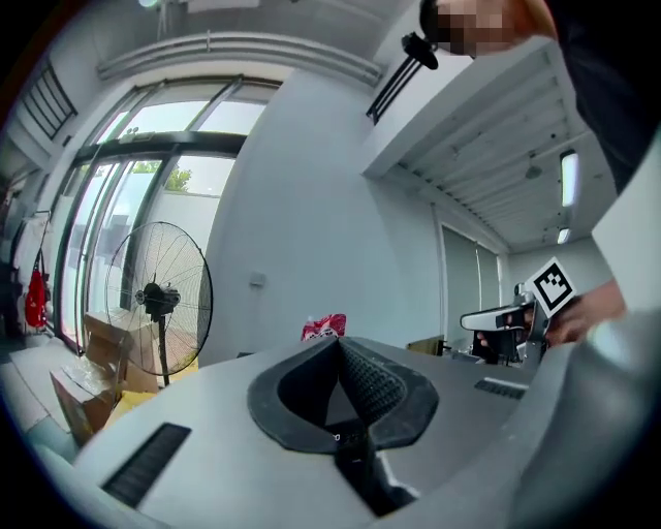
The 3D distance between pixel (370, 312) and pixel (288, 324) comes to 66.4 centimeters.
The 3D distance between pixel (448, 182) and pixel (315, 232) comes to 200.4 centimeters.
The 3D distance between pixel (306, 203) and pixel (428, 156) comes to 148.9 centimeters.
The range from the camera to pixel (306, 203) is 119.1 centimeters.
